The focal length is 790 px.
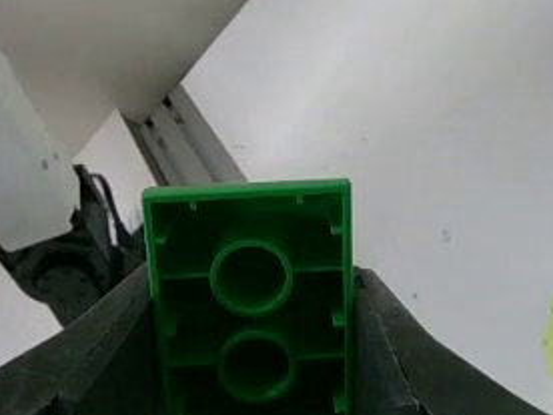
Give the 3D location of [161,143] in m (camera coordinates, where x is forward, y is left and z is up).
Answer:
(0.786, 0.115, 0.064)

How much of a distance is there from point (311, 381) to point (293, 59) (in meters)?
0.561

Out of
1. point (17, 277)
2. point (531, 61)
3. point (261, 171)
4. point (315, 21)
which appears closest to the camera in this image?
point (531, 61)

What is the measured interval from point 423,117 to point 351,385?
422 millimetres

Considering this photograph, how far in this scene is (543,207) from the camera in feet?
1.419

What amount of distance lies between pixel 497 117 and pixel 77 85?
0.477 metres

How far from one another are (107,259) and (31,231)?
6.1 cm

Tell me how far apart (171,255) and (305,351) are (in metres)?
0.026

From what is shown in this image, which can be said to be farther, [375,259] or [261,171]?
[261,171]

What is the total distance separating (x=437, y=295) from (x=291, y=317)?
34.6 centimetres

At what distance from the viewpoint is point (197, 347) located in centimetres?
12.5

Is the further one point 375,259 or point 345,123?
point 345,123

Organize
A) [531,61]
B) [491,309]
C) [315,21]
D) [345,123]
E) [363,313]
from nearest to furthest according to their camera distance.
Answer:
1. [363,313]
2. [491,309]
3. [531,61]
4. [345,123]
5. [315,21]

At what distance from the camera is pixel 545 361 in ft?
1.288

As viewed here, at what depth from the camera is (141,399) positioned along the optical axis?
0.116 meters

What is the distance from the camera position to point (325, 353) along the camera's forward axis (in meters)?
0.123

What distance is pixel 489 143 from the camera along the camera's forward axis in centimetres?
48.0

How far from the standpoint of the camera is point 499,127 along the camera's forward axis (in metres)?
0.479

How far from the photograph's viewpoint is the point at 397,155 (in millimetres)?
529

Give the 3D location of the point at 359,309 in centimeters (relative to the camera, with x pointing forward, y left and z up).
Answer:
(12.0, -1.3, -1.5)

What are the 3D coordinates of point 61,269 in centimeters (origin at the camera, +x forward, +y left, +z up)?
(51.5, 14.0, -4.0)

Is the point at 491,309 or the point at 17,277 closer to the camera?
the point at 491,309

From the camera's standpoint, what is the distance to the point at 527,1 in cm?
50.9
